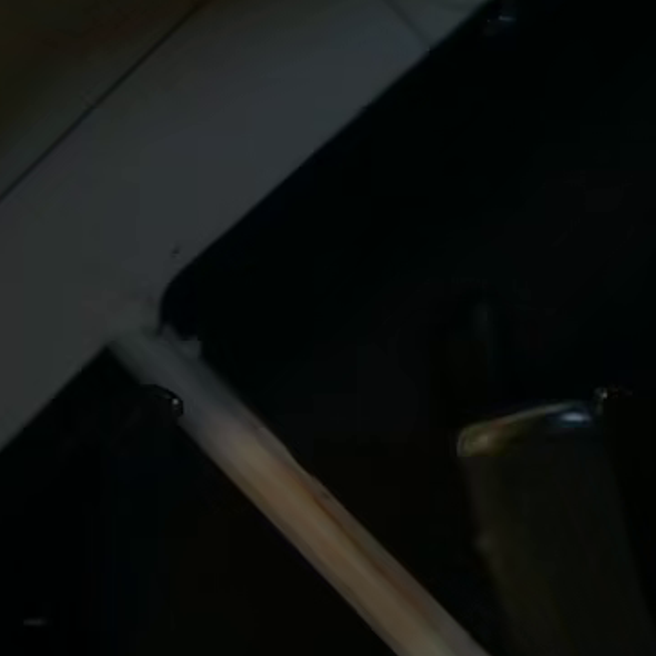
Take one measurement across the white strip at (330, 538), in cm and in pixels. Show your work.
Real size ≈ 5.9 cm
Endpoints: (308, 559), (353, 517)
Apparent size = sqrt((353 - 308)^2 + (559 - 517)^2) = 62 px
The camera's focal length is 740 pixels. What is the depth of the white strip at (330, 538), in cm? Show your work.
Depth = focal length * real size / apparent size = 740 * 5.9 / 62 = 70.4 cm
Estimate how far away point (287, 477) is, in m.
0.704
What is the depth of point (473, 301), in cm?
70.0
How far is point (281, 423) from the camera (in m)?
0.709
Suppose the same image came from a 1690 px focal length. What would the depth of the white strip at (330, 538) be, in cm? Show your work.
Depth = focal length * real size / apparent size = 1690 * 5.9 / 62 = 160.8 cm
